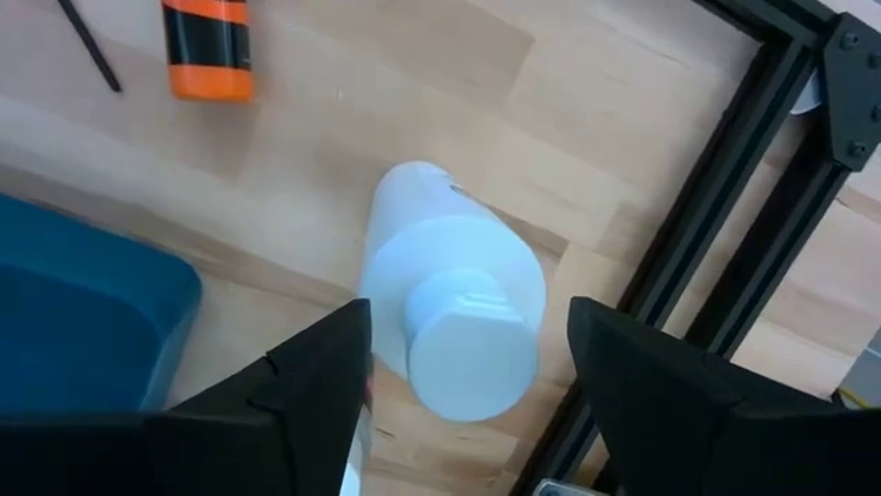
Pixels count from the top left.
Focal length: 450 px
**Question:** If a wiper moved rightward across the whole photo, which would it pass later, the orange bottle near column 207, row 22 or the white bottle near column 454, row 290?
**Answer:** the white bottle

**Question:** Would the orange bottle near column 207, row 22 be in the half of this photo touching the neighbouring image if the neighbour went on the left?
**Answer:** yes

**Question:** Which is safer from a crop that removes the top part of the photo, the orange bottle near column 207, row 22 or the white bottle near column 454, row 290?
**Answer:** the white bottle

